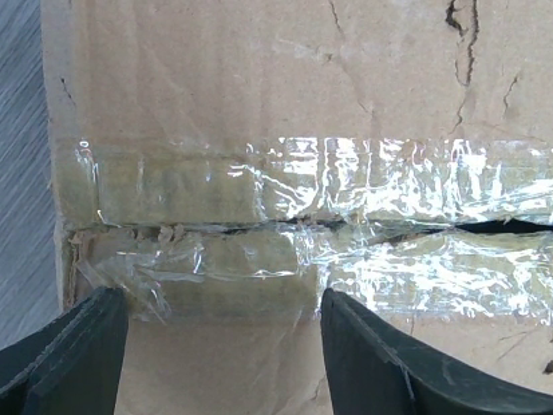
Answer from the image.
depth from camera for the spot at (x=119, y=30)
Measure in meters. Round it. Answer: I'd say 0.13 m.
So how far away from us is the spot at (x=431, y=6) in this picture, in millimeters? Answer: I'd say 140 mm.
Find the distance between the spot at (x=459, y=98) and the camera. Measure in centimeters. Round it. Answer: That's 15 cm.
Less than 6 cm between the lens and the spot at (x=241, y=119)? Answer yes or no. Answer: No
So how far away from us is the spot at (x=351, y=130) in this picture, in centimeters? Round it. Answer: Roughly 14 cm from the viewpoint.
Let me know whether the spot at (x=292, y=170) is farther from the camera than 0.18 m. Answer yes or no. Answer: No
